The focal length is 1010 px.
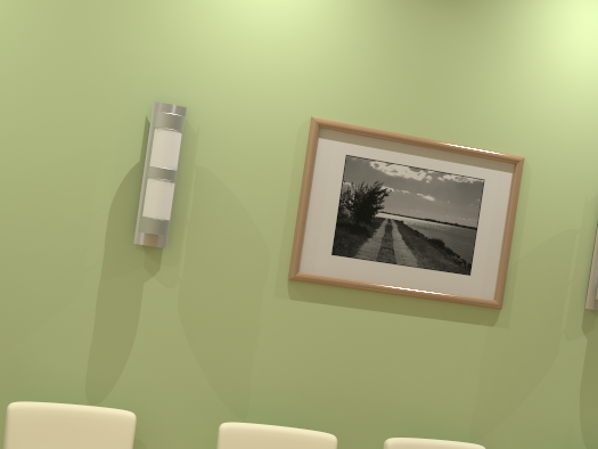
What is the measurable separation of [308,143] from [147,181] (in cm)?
71

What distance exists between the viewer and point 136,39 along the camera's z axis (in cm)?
417

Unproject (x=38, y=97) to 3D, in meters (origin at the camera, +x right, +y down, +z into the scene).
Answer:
(-1.02, -0.50, 4.09)

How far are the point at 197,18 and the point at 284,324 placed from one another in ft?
4.30

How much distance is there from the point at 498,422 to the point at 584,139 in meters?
1.36

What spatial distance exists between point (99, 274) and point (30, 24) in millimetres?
1010

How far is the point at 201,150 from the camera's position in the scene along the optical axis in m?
4.23

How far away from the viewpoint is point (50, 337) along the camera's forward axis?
4.10 metres

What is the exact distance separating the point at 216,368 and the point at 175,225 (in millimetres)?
624

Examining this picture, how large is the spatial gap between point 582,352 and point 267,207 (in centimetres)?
164

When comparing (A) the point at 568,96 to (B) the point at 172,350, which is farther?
(A) the point at 568,96

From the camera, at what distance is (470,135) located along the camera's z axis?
14.8 ft

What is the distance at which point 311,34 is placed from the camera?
4.34m

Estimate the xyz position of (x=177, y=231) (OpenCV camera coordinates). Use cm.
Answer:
(-50, 3, 421)

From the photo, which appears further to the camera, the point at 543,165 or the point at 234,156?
the point at 543,165

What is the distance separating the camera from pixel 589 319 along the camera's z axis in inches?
182

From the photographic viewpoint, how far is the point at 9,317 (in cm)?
407

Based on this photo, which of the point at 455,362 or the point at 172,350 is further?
the point at 455,362

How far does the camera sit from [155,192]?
13.3 feet

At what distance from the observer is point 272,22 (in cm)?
430

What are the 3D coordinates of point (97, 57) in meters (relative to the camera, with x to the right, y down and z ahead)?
(-0.80, -0.66, 4.14)
